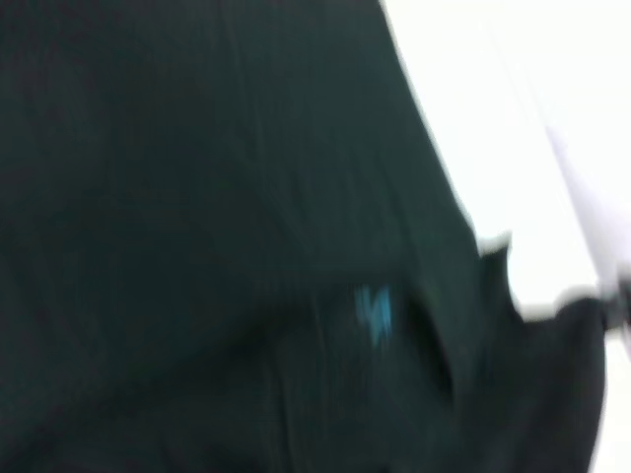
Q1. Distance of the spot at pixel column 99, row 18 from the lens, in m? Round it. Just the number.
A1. 0.29

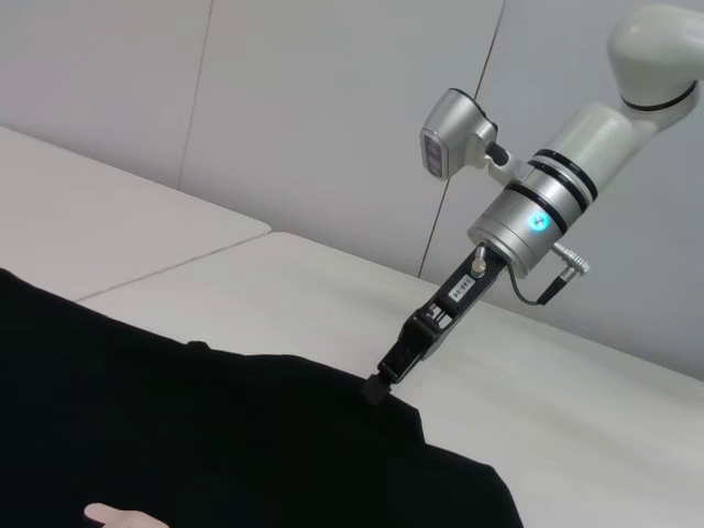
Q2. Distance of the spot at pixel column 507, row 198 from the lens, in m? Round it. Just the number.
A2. 0.47

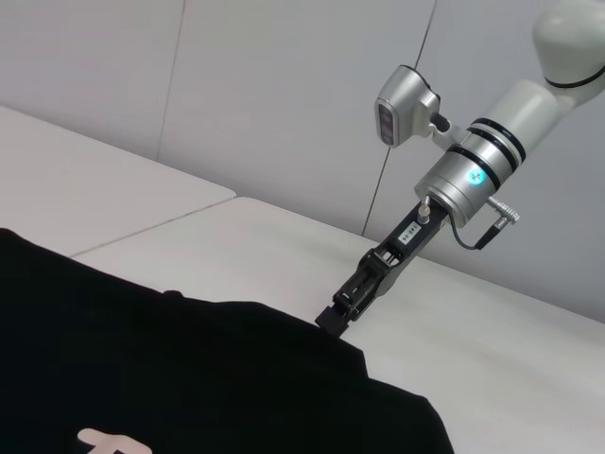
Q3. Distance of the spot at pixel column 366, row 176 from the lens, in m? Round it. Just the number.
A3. 0.82

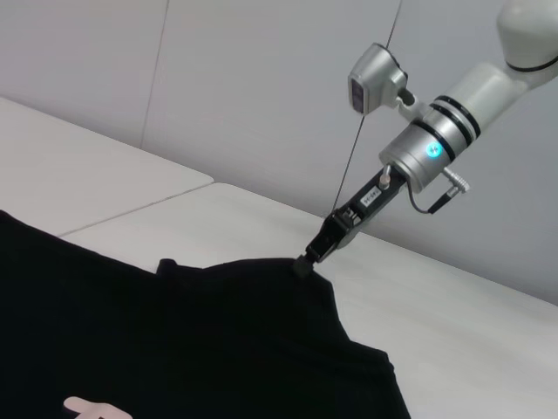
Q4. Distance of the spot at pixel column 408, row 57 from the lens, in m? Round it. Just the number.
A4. 0.75

